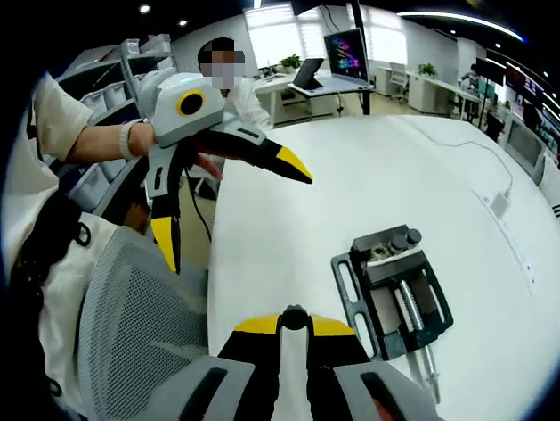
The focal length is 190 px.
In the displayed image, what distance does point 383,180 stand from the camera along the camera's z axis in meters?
0.33

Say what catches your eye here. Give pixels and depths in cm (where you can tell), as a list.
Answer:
- small grey rubber stopper (294, 317)
- mesh chair (139, 310)
- vise (397, 283): 17.0 cm

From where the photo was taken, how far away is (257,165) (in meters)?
0.21

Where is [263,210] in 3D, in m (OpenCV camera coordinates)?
(-0.030, -0.001, 0.340)

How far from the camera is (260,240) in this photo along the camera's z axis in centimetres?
29.4

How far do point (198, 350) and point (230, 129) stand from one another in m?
0.30

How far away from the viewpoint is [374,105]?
2.82m

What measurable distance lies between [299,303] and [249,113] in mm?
812

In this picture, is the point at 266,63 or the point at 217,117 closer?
the point at 217,117

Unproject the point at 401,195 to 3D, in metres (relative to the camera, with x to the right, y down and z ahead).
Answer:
(0.223, -0.031, 0.298)

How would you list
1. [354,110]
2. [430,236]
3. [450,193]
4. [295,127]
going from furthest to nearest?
[354,110] > [295,127] > [450,193] > [430,236]

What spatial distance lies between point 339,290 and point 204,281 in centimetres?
20.6

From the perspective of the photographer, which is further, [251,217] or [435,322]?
[251,217]

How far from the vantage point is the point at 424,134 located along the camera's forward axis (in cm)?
45.5

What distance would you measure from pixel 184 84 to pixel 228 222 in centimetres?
25.3

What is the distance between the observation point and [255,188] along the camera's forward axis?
39.0 centimetres

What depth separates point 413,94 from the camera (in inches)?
97.17

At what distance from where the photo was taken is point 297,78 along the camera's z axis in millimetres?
709
